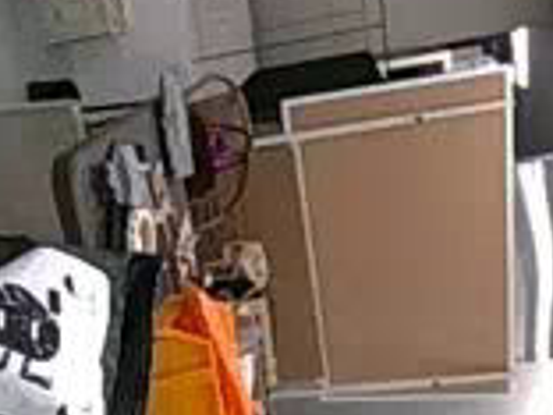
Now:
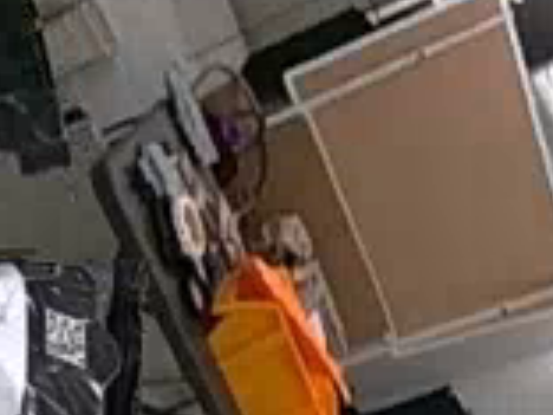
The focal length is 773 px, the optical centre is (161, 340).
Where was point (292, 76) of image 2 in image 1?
[290, 105]
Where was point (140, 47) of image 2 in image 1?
[148, 36]
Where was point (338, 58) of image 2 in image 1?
[339, 99]
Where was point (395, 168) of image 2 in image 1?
[366, 221]
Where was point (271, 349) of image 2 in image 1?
[194, 383]
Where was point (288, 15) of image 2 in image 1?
[303, 43]
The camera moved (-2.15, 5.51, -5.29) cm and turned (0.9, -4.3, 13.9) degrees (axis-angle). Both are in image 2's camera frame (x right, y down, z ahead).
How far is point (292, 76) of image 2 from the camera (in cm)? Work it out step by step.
Match in image 1: (290, 105)
Lens distortion: small
With the camera's turn undone = (290, 105) rotated by (-0.9, 4.3, -13.9) degrees = (289, 84)
Parallax in y = 84 - 76 = 8 px, too small to triangulate
Estimated depth: about 329.2 cm
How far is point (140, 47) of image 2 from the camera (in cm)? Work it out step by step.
Match in image 1: (148, 36)
Lens distortion: small
With the camera's turn undone = (148, 36) rotated by (-0.9, 4.3, -13.9) degrees = (135, 55)
Parallax in y = 55 - 47 = 8 px, too small to triangulate
Estimated depth: about 344.1 cm
